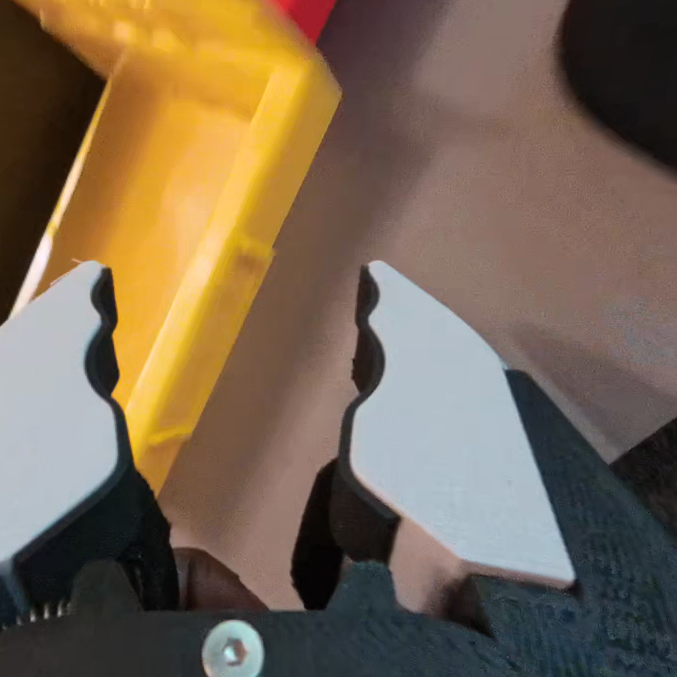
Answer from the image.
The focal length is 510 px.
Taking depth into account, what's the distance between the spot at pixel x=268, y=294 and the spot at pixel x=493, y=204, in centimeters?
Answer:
About 9 centimeters, straight-line.
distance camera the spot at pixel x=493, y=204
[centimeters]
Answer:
19 centimeters, roughly.
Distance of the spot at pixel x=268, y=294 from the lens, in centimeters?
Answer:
About 22 centimeters.
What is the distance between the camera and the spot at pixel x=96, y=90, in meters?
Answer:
Roughly 0.24 meters from the viewpoint.
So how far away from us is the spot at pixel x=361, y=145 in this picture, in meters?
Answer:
Its depth is about 0.21 meters.
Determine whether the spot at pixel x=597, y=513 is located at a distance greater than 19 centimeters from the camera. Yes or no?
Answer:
no
